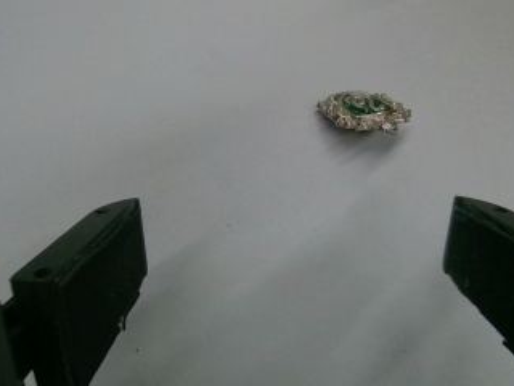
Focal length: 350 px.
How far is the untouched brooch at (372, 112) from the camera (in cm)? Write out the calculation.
Physical span ≈ 3.8 cm
Edges: (318, 106), (410, 117)
Span in the image = √((410 − 318)² + (117 − 106)²) = 93 px
Depth = focal length × physical span ÷ span in the image = 350 × 3.8 ÷ 93 = 14.3 cm
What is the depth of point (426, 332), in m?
0.109
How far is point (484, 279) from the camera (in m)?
0.078
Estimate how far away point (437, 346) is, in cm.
10.7
